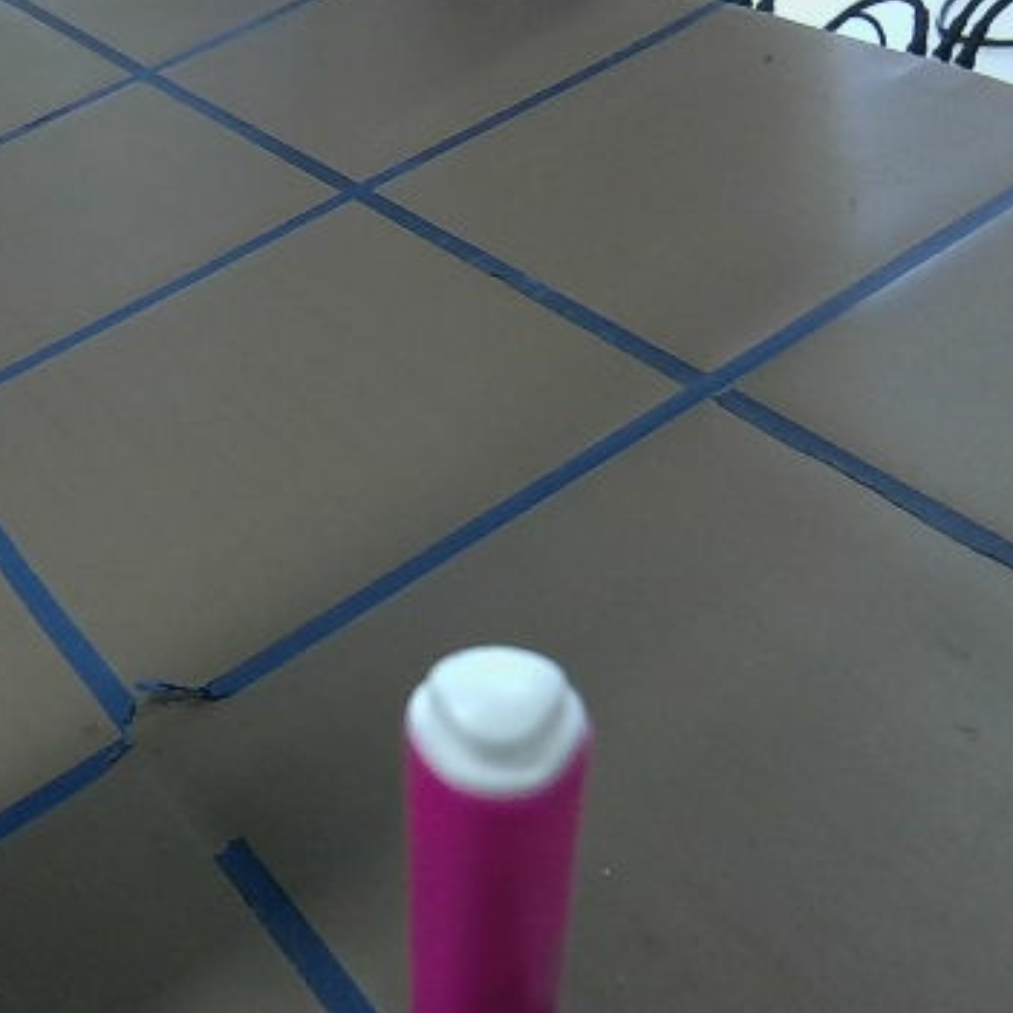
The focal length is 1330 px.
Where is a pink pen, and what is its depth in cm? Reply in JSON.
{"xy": [500, 731], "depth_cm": 10.6}
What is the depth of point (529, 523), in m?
0.456
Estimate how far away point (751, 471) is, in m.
0.452
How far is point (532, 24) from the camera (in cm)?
74.0
